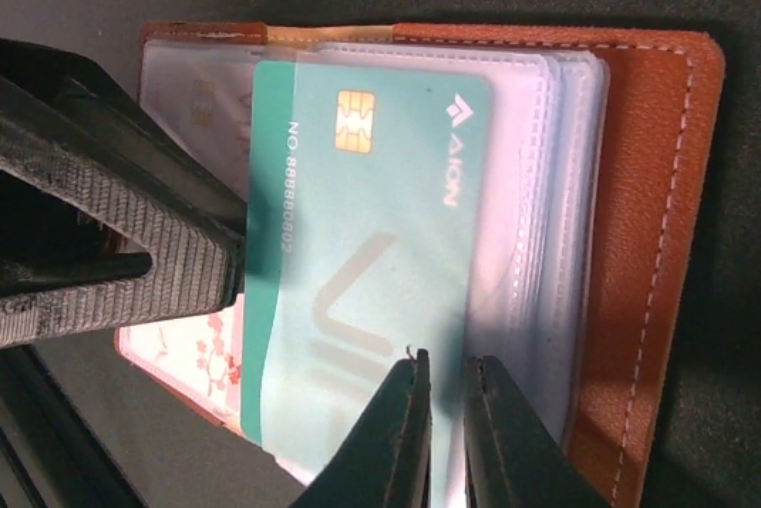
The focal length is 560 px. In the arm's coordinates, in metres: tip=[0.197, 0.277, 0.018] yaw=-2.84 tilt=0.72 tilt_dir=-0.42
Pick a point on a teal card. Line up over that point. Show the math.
Teal card: at (367, 182)
Spot straight below the gripper: (450, 385)
Error right in the image ≈ -0.015 m
Error up in the image ≈ 0.035 m
Image right, in the arm's axes = (cos(yaw), sin(yaw)) = (cos(-2.84), sin(-2.84)) = (-0.955, -0.297)
Image up, in the arm's axes = (-sin(yaw), cos(yaw)) = (0.297, -0.955)
Move = error right * image right + error up * image up = -0.015 * (-0.955, -0.297) + 0.035 * (0.297, -0.955) = (0.025, -0.029) m
New position = tip + move = (0.197, 0.277) + (0.025, -0.029) = (0.222, 0.248) m
Length of the move = sqrt(0.025^2 + (-0.029)^2) = 0.038 m
Lined up before the move (within 0.02 m)? 0.038 >= 0.02, so no
